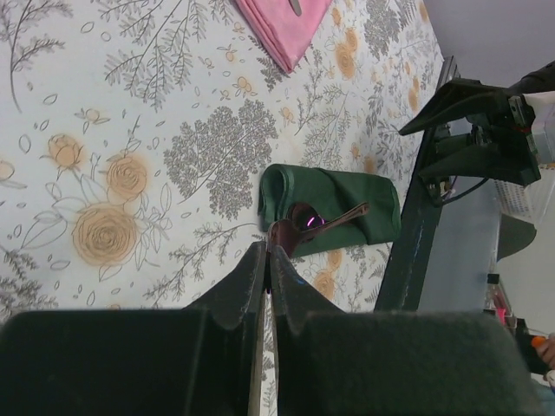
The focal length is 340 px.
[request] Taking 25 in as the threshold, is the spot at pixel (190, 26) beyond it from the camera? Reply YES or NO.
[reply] NO
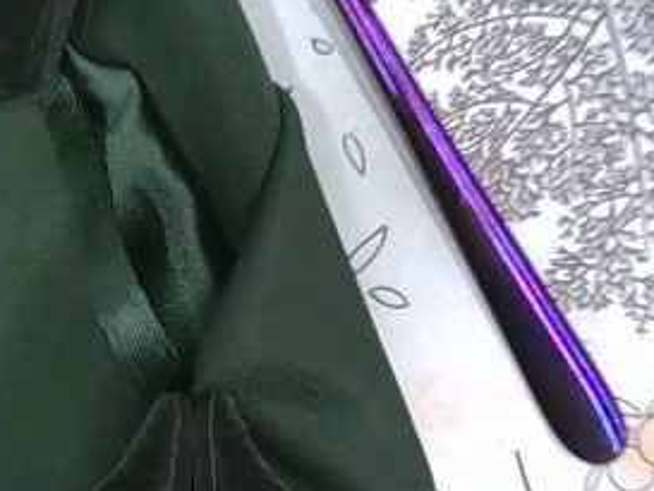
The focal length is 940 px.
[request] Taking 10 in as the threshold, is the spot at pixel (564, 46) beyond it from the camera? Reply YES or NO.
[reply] NO
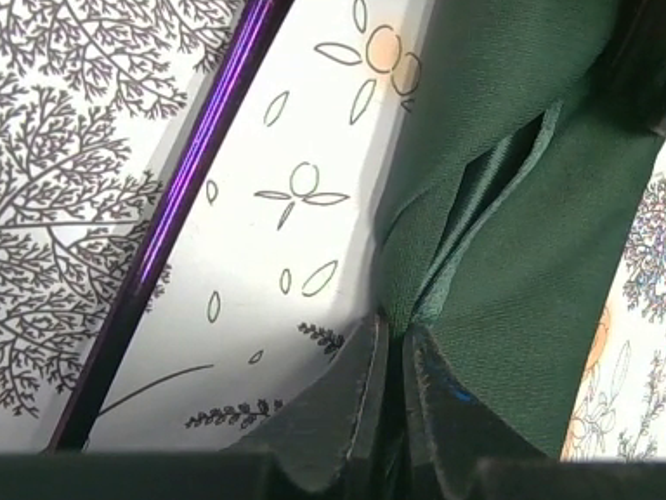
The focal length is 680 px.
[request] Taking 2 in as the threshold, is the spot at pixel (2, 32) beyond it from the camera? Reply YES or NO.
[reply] YES
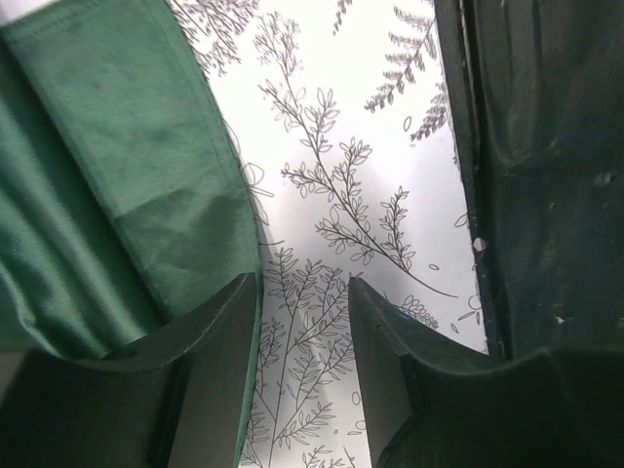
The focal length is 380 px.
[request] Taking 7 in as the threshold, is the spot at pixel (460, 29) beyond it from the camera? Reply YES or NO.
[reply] NO
